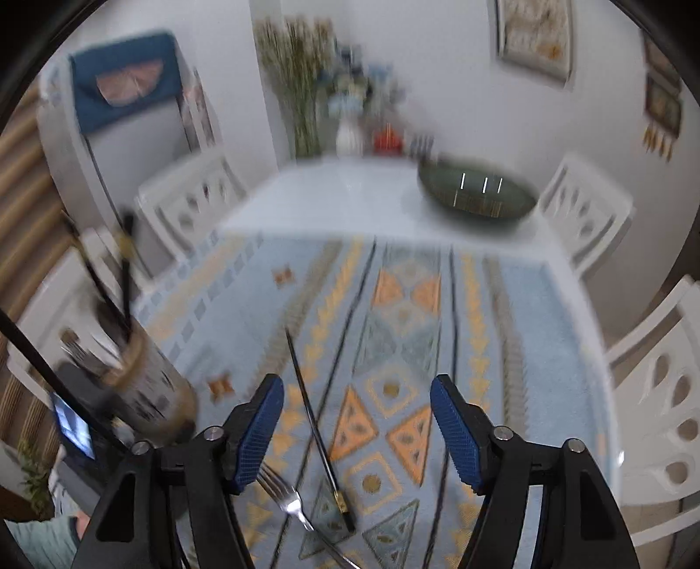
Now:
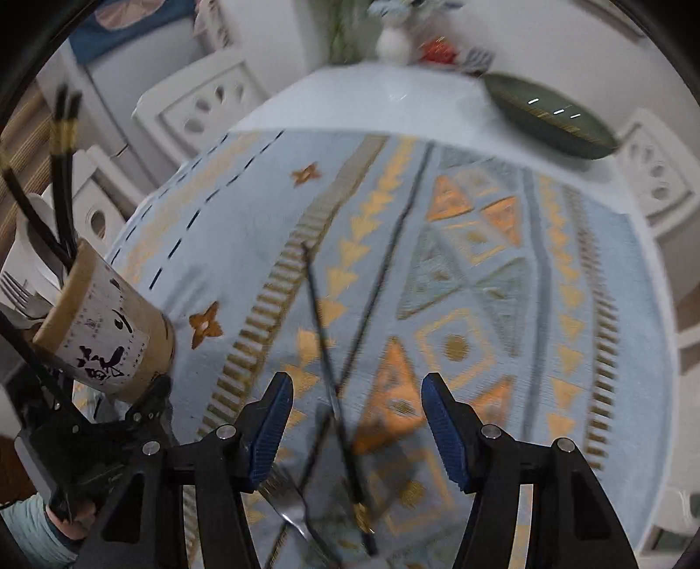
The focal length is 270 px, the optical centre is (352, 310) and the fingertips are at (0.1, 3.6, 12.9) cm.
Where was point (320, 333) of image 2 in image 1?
[302, 387]
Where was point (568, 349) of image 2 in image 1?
[477, 381]
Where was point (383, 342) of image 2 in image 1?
[343, 390]
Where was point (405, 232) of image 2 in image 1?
[355, 318]
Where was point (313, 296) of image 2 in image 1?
[296, 365]
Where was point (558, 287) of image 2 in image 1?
[470, 339]
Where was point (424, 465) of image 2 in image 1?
[378, 464]
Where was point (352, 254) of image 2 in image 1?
[320, 335]
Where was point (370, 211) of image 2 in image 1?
[331, 305]
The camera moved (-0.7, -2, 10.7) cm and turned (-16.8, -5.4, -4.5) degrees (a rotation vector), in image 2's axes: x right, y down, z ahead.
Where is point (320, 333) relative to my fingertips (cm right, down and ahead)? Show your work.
In image 1: (302, 387)
Lens distortion: too large to triangulate
Depth ≈ 18.9 cm
Right of the camera = (x - centre x) · depth / focal length = (320 - 352) · 18.9 / 270 = -2.2 cm
Down from the camera = (y - centre y) · depth / focal length = (333 - 310) · 18.9 / 270 = 1.6 cm
Offset = (right, down, depth) - fingertips = (-2.2, 1.6, 18.9) - (0.1, 3.6, 12.9) = (-2.3, -2.0, 6.0) cm
Between the fingers? no
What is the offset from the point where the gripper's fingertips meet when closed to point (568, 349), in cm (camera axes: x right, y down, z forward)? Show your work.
In image 1: (477, 381)
Lens distortion: too large to triangulate
Depth ≈ 15.7 cm
Right of the camera ≈ 16.8 cm
Down from the camera ≈ 3.0 cm
Offset = (right, down, depth) - fingertips = (16.8, 3.0, 15.7) - (0.1, 3.6, 12.9) = (16.7, -0.6, 2.8) cm
Between the fingers? no
